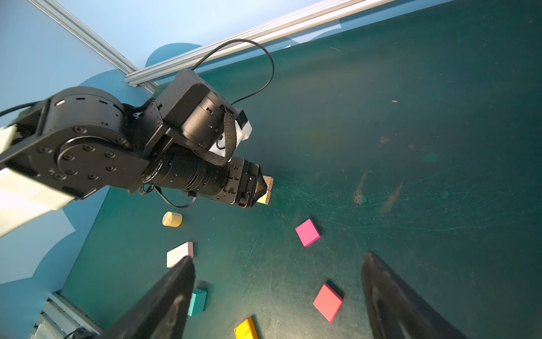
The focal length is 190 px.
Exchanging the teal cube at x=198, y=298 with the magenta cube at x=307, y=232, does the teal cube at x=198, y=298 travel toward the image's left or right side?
Right

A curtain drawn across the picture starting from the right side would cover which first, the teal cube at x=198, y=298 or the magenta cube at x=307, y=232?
The magenta cube

